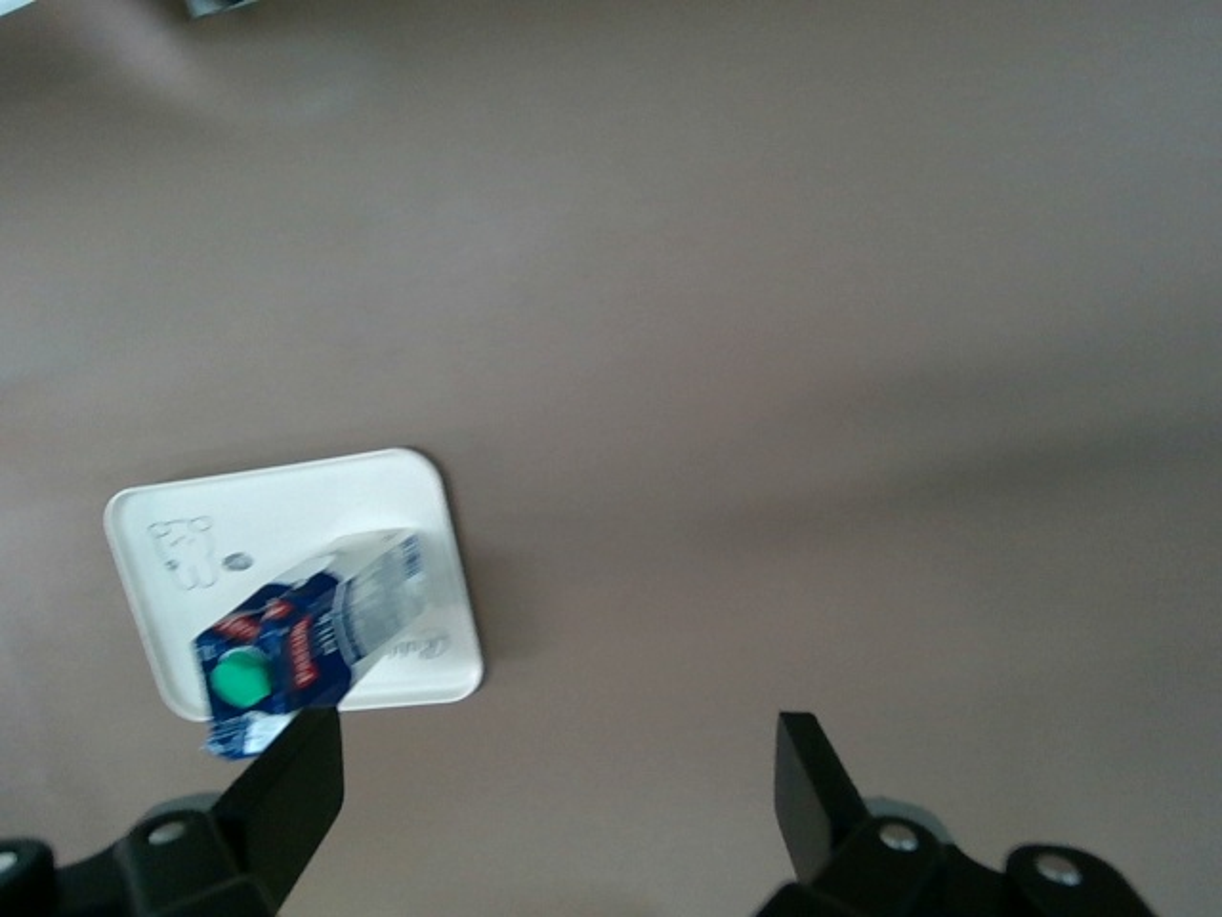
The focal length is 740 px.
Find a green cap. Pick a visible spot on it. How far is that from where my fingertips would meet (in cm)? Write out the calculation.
Where the fingertips would meet: pixel (566, 730), depth ≈ 16.4 cm
Green cap: pixel (239, 679), depth ≈ 42.1 cm
Ahead = object depth - fingertip depth = 42.1 - 16.4 = 25.7 cm
Right of the fingertips ≈ -20.5 cm
Down from the fingertips ≈ 6.5 cm
Total distance = √(ahead² + right² + down²) = √(25.7² + (-20.5)² + 6.5²) = 33.5 cm
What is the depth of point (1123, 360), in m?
0.493
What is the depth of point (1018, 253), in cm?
48.7
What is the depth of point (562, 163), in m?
0.517
